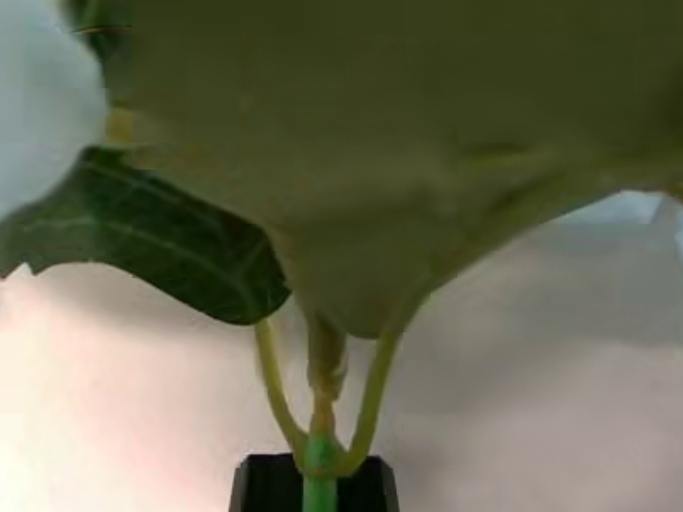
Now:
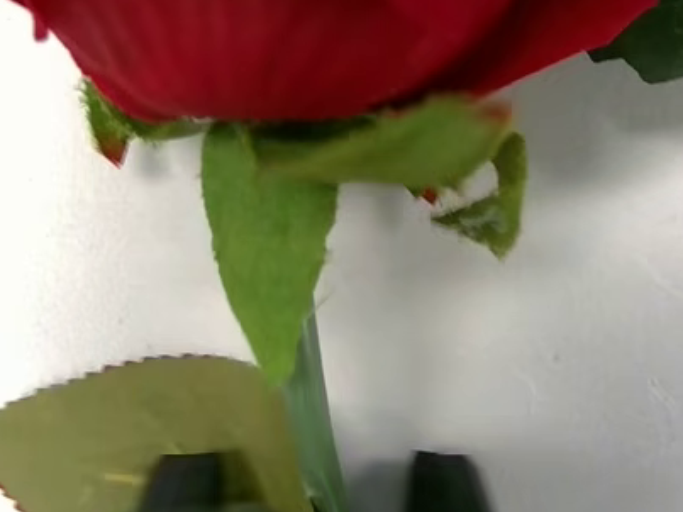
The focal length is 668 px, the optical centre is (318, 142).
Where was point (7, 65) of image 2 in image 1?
out of view
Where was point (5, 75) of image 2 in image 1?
out of view
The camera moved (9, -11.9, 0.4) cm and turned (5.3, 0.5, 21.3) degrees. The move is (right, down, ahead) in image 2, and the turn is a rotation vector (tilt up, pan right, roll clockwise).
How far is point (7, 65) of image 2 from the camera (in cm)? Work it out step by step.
Same point in image 1: out of view, so can't triangulate
Depth by eye ≈ 11.2 cm
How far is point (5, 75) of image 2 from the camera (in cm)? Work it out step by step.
Same point in image 1: out of view, so can't triangulate
Depth by eye ≈ 11.2 cm
